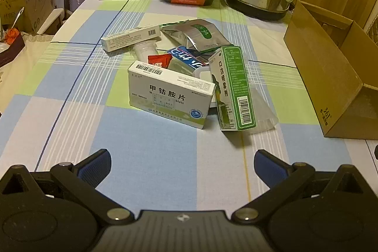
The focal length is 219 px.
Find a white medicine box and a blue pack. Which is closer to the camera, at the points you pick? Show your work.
White medicine box: at (171, 93), depth ≈ 29.8 cm
Blue pack: at (188, 57), depth ≈ 39.7 cm
Compare the depths: 29.8 < 39.7
Closer: white medicine box
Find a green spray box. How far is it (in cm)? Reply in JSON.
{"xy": [232, 88], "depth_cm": 28.3}
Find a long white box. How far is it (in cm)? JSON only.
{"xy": [131, 37], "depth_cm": 43.4}
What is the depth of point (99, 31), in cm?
48.9
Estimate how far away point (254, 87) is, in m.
0.410
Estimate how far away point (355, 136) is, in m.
0.327
